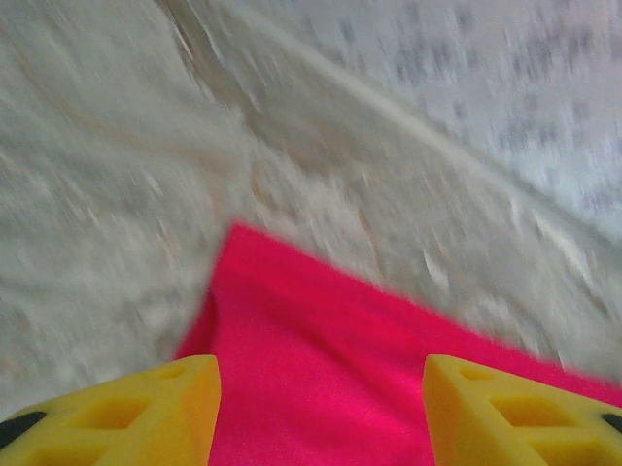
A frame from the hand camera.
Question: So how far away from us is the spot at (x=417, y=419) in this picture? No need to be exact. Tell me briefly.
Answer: Roughly 27 centimetres.

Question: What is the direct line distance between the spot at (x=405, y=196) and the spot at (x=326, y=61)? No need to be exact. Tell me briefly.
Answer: It's about 12 centimetres.

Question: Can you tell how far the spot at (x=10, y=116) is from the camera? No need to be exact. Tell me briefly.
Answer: Roughly 21 centimetres.

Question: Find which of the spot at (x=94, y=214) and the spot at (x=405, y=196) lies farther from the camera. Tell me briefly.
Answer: The spot at (x=405, y=196), by depth.

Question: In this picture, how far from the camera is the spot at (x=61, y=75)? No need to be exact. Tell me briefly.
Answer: That's 22 centimetres.

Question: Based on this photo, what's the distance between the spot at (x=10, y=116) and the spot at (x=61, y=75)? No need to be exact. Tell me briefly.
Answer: Around 4 centimetres, point to point.

